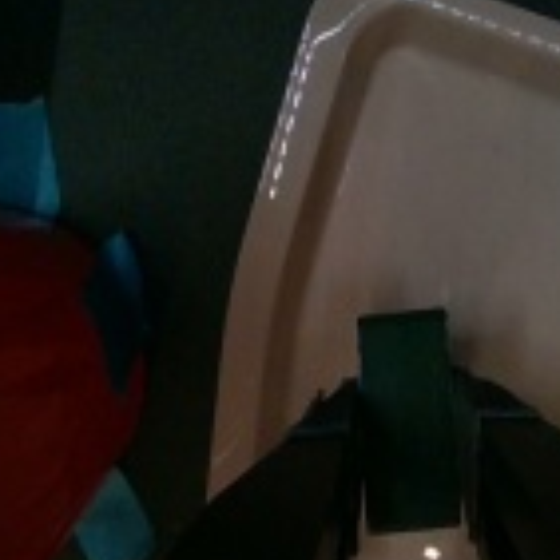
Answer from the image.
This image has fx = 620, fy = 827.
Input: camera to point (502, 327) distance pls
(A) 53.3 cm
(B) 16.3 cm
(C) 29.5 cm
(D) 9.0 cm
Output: (B)
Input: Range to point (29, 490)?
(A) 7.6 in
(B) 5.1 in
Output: (B)
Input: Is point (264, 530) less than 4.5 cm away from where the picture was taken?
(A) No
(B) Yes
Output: (A)
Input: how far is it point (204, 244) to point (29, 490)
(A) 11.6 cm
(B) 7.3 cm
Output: (B)
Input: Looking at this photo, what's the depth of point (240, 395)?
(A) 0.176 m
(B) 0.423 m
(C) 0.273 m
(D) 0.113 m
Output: (A)
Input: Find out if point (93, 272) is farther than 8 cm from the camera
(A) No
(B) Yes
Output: (B)
